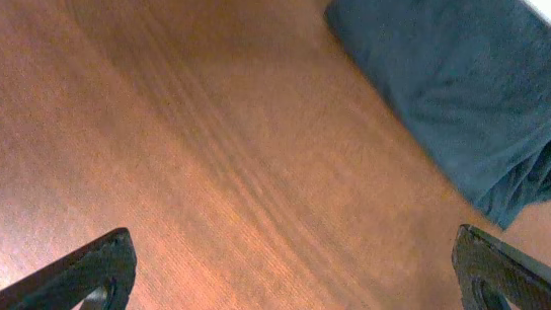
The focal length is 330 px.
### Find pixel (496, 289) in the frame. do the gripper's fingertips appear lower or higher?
higher

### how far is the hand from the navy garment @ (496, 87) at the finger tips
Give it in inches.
12.1 inches

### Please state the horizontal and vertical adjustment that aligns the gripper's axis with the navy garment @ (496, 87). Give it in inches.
right by 7.7 inches, down by 1.3 inches

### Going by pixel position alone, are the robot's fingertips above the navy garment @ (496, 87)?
no

